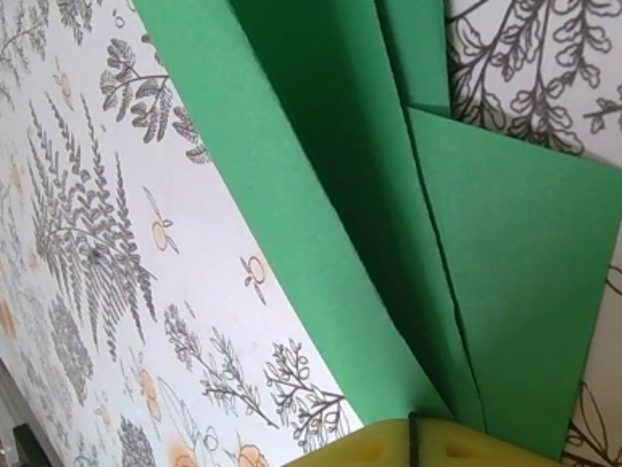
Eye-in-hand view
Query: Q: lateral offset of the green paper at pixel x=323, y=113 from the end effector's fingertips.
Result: Left by 1.2 centimeters.
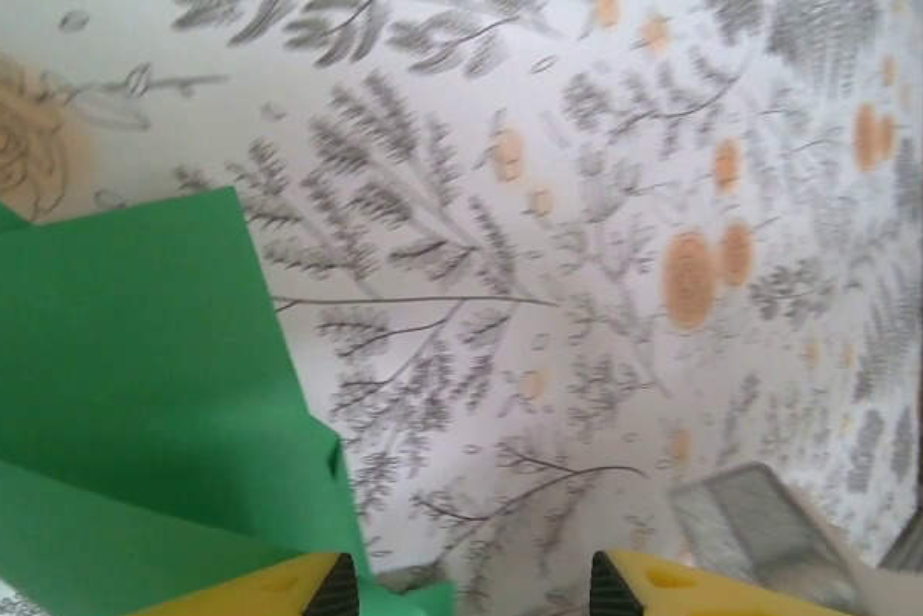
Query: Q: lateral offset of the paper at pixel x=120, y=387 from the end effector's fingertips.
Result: Left by 6.4 centimeters.
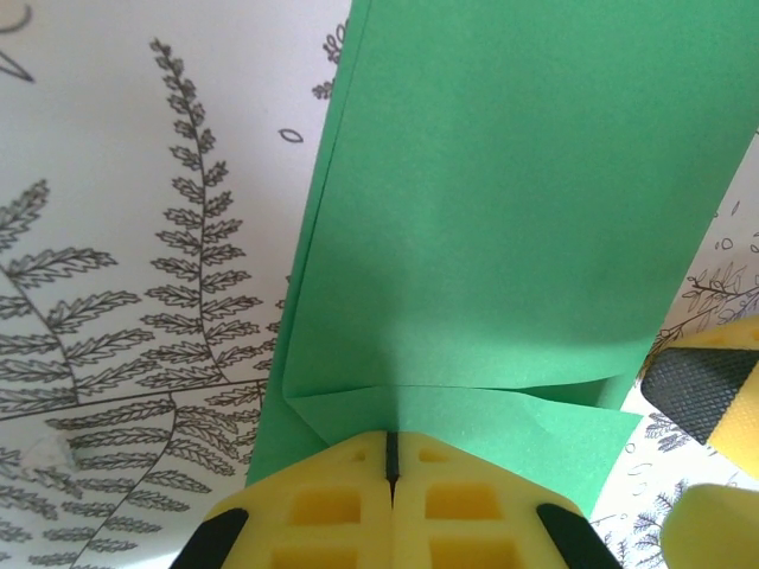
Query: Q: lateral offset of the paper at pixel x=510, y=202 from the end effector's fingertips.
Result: Right by 2.1 centimeters.
